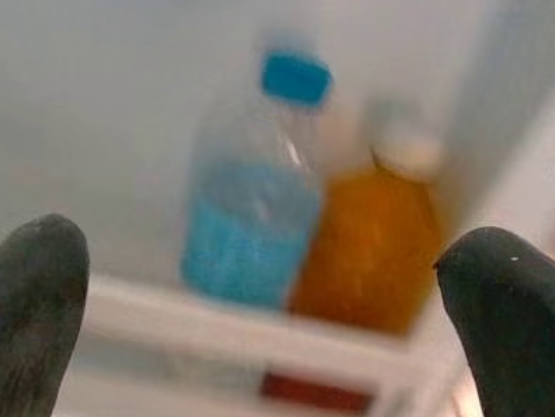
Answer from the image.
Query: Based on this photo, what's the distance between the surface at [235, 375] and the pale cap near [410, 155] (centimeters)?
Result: 13.1 centimeters.
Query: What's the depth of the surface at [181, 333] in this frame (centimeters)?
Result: 24.9 centimeters.
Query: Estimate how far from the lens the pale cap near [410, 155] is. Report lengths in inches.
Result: 10.6 inches.
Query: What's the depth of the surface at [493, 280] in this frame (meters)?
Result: 0.089 meters.
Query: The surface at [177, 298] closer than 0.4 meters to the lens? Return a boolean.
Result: True
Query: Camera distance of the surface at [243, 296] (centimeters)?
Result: 26.6 centimeters.
